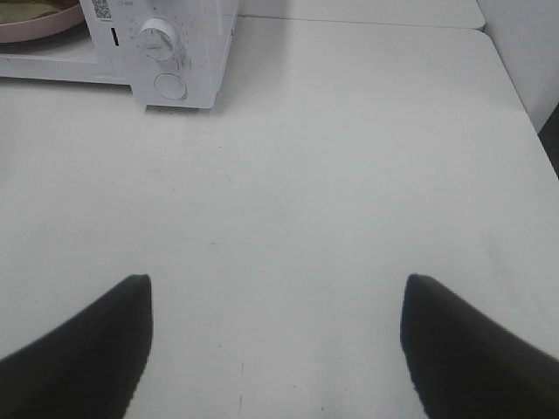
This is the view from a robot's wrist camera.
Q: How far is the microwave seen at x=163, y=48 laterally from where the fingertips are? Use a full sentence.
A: The side-to-side move that centers the gripper on the microwave seen at x=163, y=48 is 4.3 in to the left.
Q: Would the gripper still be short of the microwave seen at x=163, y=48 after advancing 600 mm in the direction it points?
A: Nope
